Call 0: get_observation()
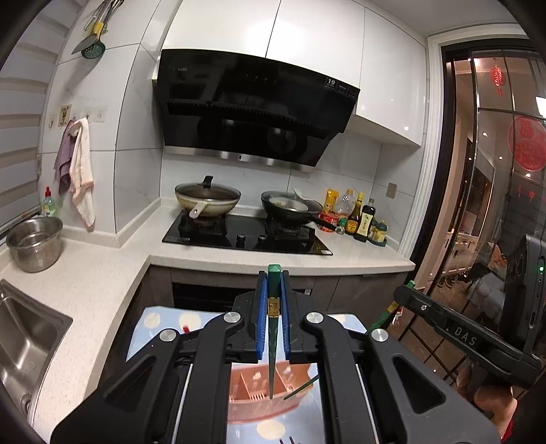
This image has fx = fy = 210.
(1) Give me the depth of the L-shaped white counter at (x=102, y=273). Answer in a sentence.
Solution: Seen from the camera, the L-shaped white counter at (x=102, y=273) lies at a depth of 473 mm.
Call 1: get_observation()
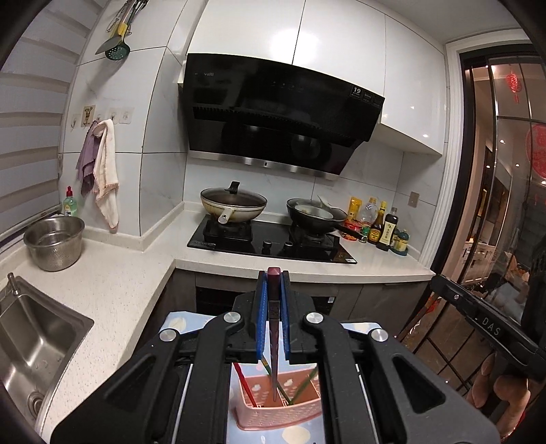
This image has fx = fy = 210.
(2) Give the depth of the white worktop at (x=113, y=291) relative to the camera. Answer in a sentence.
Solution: Seen from the camera, the white worktop at (x=113, y=291) lies at a depth of 436 mm.
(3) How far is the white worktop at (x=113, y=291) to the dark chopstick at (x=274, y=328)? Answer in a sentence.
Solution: Measured point to point, the white worktop at (x=113, y=291) and the dark chopstick at (x=274, y=328) are 564 mm apart.
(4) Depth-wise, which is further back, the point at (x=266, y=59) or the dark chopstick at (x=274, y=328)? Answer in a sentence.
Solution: Of the point at (x=266, y=59) and the dark chopstick at (x=274, y=328), the more distant from the viewpoint is the point at (x=266, y=59).
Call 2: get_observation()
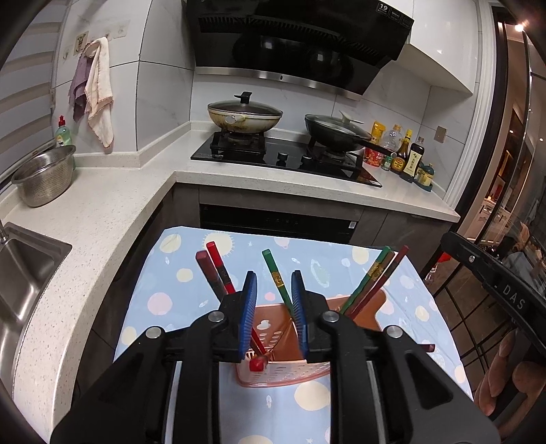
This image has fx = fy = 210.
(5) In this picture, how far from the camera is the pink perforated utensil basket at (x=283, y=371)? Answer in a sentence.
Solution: Along the camera's viewing axis, the pink perforated utensil basket at (x=283, y=371) is 178 mm out.
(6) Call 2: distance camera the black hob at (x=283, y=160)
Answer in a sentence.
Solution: The camera sees the black hob at (x=283, y=160) at a depth of 781 mm.
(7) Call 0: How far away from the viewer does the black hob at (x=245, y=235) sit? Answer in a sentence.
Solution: The black hob at (x=245, y=235) has a depth from the camera of 979 mm.
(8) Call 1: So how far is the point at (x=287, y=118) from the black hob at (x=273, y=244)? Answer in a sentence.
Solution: The distance of the point at (x=287, y=118) from the black hob at (x=273, y=244) is about 579 mm.
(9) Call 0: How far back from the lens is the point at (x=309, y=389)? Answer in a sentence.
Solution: The distance from the camera to the point at (x=309, y=389) is 283 mm.
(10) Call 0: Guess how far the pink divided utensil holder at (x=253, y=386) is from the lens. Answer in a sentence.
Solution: The camera is separated from the pink divided utensil holder at (x=253, y=386) by 304 mm.
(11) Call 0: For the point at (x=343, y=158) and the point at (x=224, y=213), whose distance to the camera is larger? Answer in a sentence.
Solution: Looking at the point at (x=343, y=158) and the point at (x=224, y=213), the one further back is the point at (x=343, y=158).
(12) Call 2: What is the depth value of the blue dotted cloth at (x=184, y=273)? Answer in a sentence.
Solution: The photo places the blue dotted cloth at (x=184, y=273) at a depth of 369 mm.
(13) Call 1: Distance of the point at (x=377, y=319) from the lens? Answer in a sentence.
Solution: Measured from the camera, the point at (x=377, y=319) is 958 mm away.
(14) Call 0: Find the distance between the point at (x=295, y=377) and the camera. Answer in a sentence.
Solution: Relative to the camera, the point at (x=295, y=377) sits at a depth of 334 mm.
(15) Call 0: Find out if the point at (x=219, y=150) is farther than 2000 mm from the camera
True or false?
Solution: False.
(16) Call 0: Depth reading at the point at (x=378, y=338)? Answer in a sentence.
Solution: Seen from the camera, the point at (x=378, y=338) lies at a depth of 61 mm.
